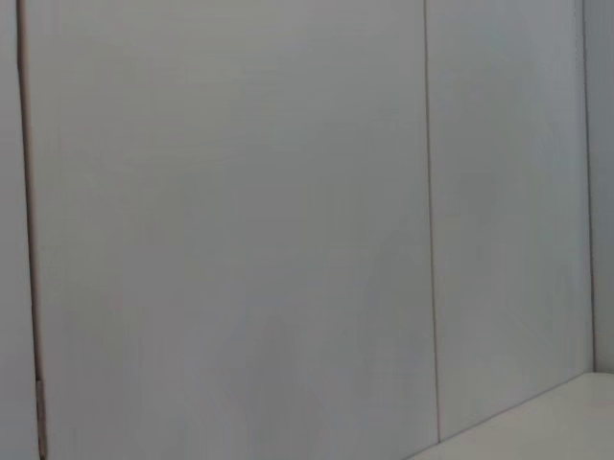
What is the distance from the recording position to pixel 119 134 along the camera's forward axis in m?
0.38

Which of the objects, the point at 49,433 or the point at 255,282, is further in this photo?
the point at 255,282

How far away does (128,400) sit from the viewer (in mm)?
385

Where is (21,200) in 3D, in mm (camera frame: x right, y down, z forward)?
(-159, -19, 336)

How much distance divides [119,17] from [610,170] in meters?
0.74

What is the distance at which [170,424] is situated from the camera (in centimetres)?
40.7

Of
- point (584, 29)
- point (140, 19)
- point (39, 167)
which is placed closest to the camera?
point (39, 167)

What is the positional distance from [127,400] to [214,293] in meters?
0.09

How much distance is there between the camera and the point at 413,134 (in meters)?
0.58

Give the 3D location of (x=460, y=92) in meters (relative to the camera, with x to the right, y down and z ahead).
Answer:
(0.172, -0.153, 0.636)

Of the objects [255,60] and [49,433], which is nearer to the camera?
[49,433]

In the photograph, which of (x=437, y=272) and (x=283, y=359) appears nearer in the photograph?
(x=283, y=359)

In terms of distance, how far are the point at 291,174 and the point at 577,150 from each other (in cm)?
54.6

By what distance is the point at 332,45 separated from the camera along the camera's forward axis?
504 mm

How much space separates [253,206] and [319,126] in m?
0.10

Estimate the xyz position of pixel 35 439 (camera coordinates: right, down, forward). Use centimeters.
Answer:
(-15.5, 12.1, 34.5)

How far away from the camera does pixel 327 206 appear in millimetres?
505

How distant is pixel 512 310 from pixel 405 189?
25.7 cm

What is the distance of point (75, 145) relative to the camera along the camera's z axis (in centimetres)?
35.8

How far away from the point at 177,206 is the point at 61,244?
8.2 centimetres

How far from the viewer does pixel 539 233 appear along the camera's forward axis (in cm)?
76.6

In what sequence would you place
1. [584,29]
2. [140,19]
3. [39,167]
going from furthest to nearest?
[584,29]
[140,19]
[39,167]

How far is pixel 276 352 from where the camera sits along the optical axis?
0.47 m
